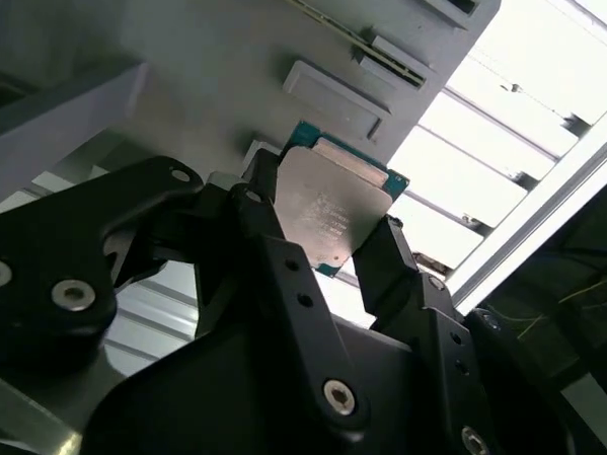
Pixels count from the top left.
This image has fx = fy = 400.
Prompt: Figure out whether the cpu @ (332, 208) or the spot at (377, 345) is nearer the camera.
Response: spot at (377, 345)

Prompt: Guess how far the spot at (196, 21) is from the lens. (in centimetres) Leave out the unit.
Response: 19.7

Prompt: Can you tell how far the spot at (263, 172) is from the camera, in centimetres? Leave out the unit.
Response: 12.6

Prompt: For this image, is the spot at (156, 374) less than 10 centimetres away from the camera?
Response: yes

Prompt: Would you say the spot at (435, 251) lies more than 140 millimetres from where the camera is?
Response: yes

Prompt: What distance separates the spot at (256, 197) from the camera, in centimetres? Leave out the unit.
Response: 11.0

